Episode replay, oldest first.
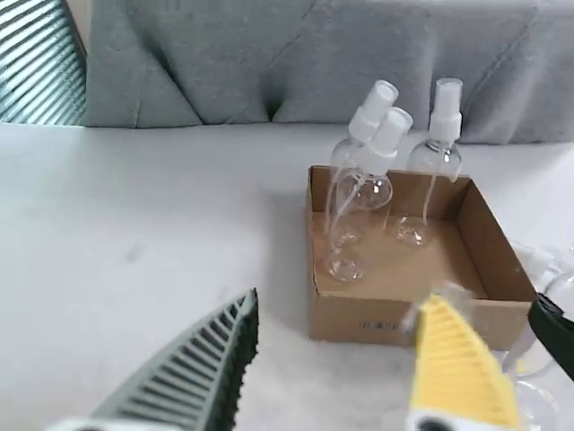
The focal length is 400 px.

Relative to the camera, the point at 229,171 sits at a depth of fifty-one centimetres.
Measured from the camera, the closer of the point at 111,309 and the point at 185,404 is the point at 185,404.
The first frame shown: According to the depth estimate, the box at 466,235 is forty-two centimetres from the camera.
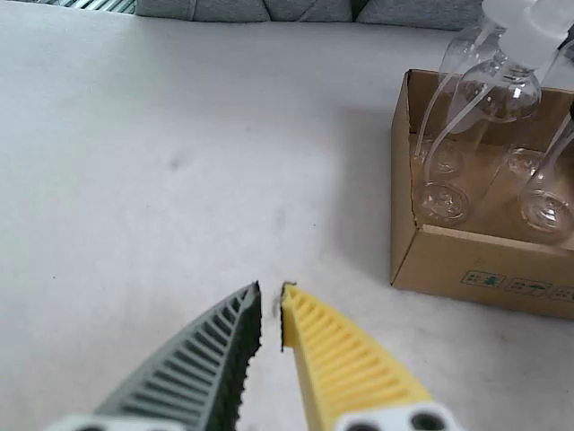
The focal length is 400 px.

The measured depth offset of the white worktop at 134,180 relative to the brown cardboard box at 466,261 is ten centimetres.
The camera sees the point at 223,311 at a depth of twelve centimetres.
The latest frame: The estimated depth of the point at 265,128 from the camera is thirty-nine centimetres.
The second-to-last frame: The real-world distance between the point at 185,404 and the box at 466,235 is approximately forty centimetres.
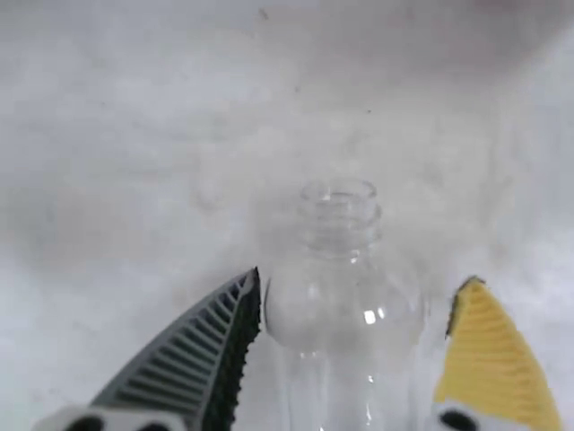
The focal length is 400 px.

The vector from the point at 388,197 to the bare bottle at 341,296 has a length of three centimetres.
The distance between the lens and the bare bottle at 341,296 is thirteen centimetres.
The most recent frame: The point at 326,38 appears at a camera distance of eleven centimetres.
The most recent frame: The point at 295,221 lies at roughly thirteen centimetres from the camera.
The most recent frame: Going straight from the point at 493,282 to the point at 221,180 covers ten centimetres.
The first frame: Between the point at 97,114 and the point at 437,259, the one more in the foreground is the point at 437,259.
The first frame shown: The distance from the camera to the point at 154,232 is forty-four centimetres.
